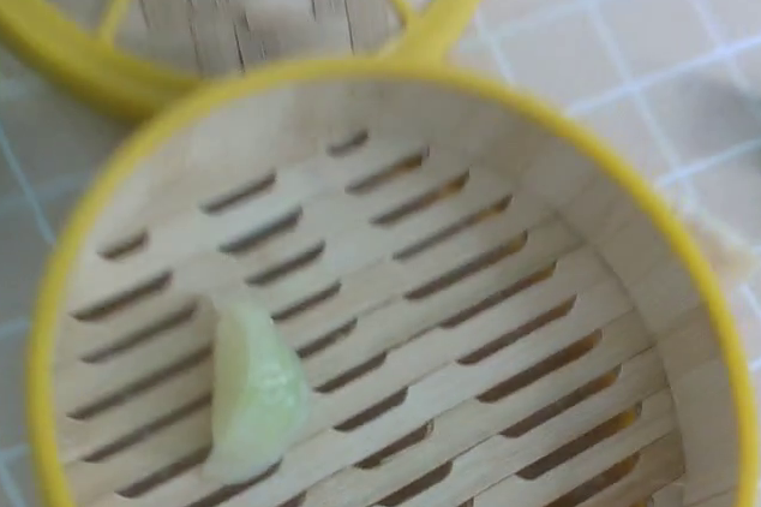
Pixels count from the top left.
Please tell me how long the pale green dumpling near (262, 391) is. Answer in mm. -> 50 mm
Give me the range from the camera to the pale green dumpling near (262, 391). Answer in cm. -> 31.6 cm
